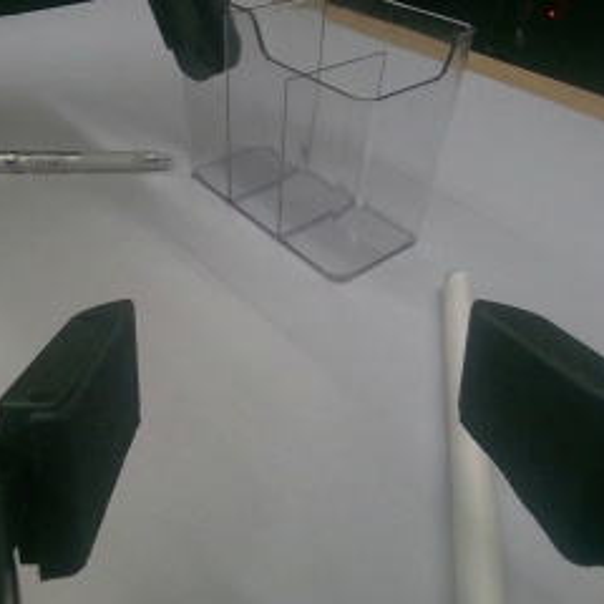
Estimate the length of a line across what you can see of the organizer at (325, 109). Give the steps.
Actual size ≈ 12.8 cm
Opposite edges: (186, 93), (437, 161)
Size in the image = √((437 - 186)² + (161 - 93)²) = 260 px
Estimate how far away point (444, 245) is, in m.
0.28
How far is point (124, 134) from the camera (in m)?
0.36
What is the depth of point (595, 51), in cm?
164.7
